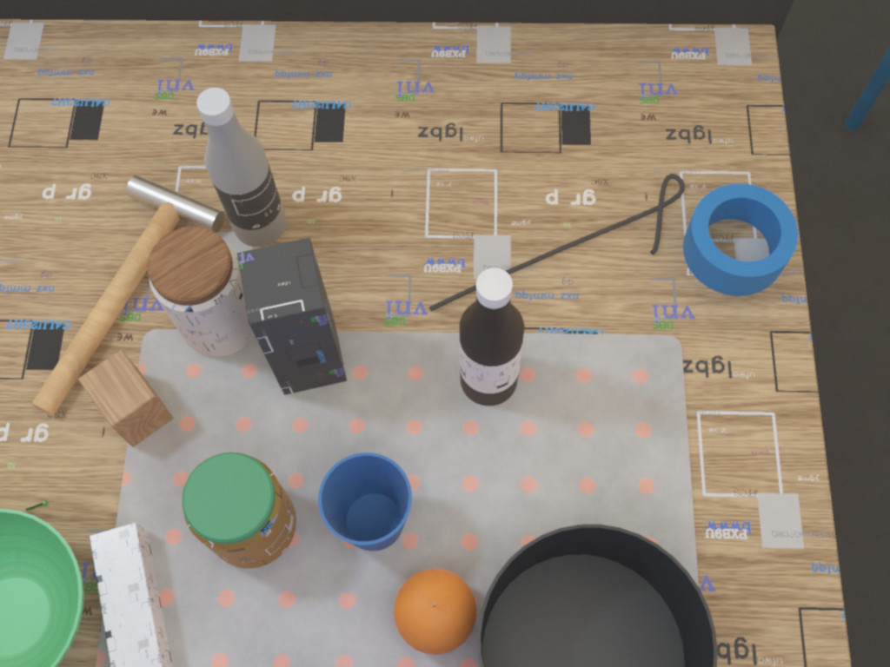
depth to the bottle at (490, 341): 925 mm
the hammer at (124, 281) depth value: 1107 mm
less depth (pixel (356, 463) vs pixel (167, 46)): pixel (356, 463)
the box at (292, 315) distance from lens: 907 mm
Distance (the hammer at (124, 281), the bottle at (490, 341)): 428 mm
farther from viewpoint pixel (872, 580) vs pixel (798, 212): pixel (798, 212)
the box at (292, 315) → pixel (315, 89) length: 420 mm
